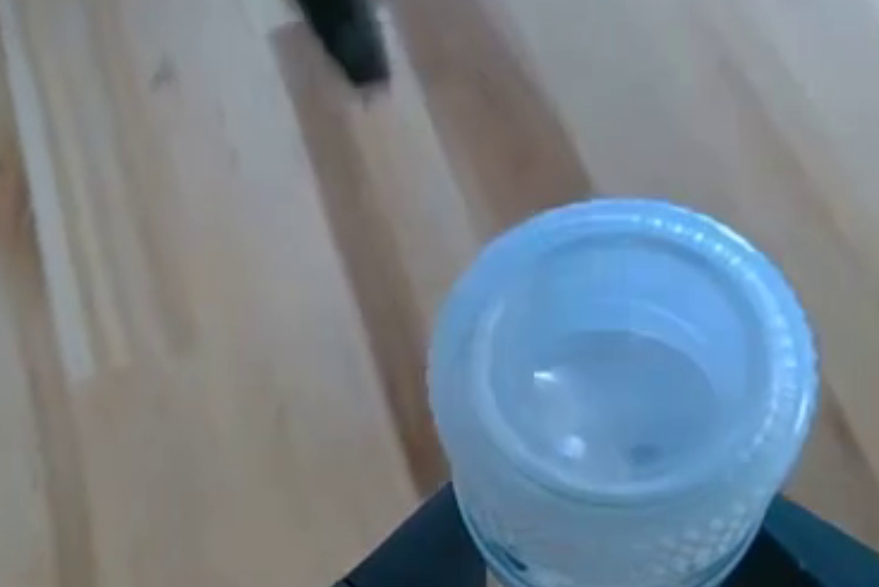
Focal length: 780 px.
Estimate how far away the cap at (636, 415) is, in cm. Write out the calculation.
Actual size ≈ 3.5 cm
Edges: (450, 471), (815, 362)
Apparent size = sqrt((815 - 450)^2 + (471 - 362)^2) = 381 px
Depth = focal length * actual size / apparent size = 780 * 3.5 / 381 = 7.2 cm
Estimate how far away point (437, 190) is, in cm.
25.9
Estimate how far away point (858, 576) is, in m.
0.07
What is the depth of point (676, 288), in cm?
7.3
